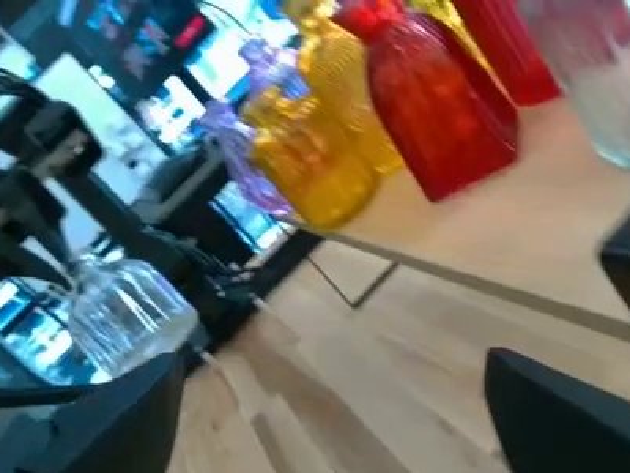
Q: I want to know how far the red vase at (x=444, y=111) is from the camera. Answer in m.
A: 0.250m.
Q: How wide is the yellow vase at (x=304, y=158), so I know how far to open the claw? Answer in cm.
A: 5.9cm.
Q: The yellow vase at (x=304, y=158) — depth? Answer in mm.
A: 330mm.
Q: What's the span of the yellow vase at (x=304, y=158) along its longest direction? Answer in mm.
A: 100mm.
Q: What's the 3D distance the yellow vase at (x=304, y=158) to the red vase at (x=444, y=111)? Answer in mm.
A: 104mm.
